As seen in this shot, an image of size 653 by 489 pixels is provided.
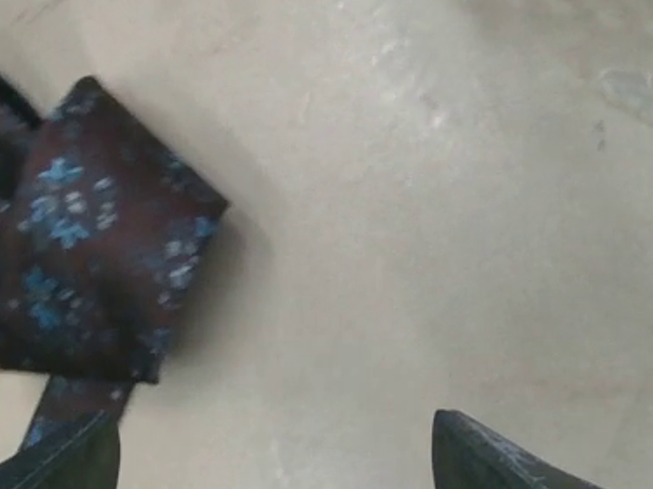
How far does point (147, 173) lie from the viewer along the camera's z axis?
0.256 m

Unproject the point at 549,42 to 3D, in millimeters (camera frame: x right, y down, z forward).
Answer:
(73, -66, 251)

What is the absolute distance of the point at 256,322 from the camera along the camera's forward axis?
27.2cm

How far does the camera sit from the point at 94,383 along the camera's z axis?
0.286 meters

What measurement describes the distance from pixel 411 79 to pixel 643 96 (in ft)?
0.243

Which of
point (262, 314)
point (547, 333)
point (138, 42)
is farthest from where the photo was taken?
point (138, 42)

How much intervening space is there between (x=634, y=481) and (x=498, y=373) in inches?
1.96

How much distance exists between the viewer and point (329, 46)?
27.4 cm

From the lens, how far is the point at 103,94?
267 mm

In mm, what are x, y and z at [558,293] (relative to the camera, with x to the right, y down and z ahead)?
(73, 15, 243)

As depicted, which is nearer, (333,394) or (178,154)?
(333,394)

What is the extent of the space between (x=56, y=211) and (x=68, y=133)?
0.090ft

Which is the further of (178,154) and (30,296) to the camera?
(178,154)

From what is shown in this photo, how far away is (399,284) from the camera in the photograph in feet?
0.847

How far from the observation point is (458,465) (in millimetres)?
125

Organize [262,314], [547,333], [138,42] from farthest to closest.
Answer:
[138,42] > [262,314] > [547,333]

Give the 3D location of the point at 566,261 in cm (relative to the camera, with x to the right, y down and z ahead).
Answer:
(7.5, 0.5, 24.3)

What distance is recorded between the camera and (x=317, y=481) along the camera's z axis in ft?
0.852

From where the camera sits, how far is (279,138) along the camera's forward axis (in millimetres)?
276

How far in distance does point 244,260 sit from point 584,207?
117mm

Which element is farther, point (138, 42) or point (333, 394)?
point (138, 42)

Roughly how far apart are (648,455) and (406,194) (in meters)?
0.110

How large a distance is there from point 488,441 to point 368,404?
142 mm
